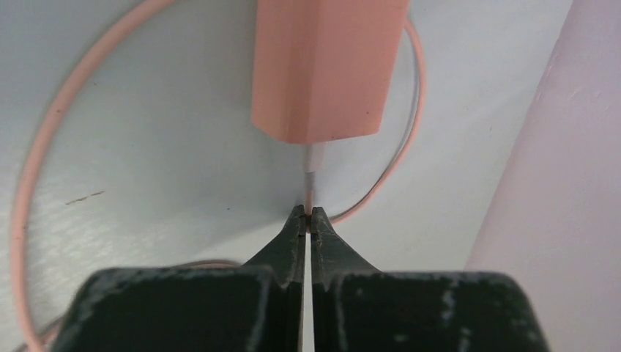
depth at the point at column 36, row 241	8.7 cm
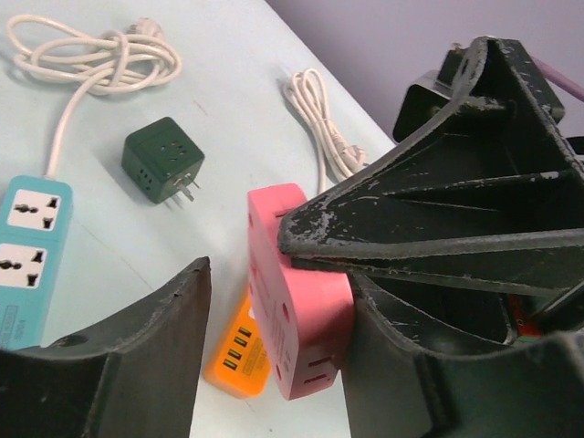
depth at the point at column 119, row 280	35.1 cm
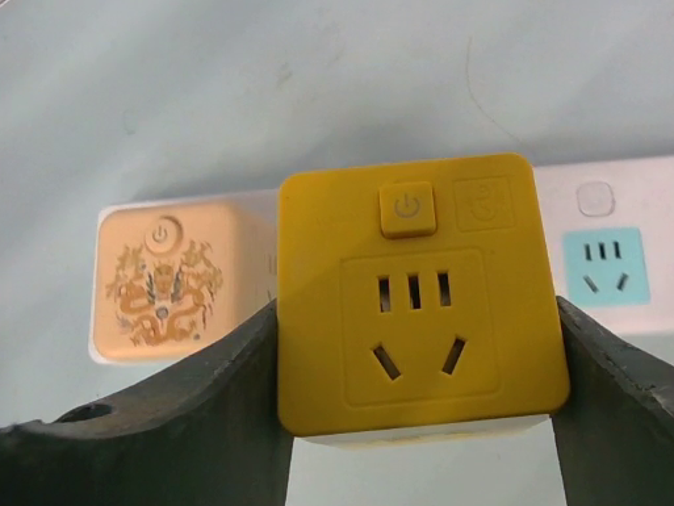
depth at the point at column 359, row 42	31.7 cm
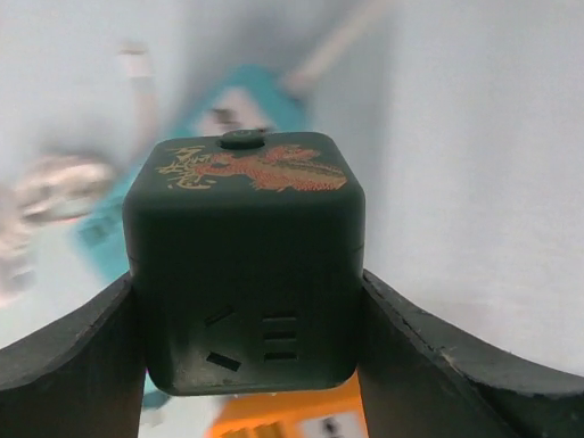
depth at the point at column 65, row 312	34.4 cm
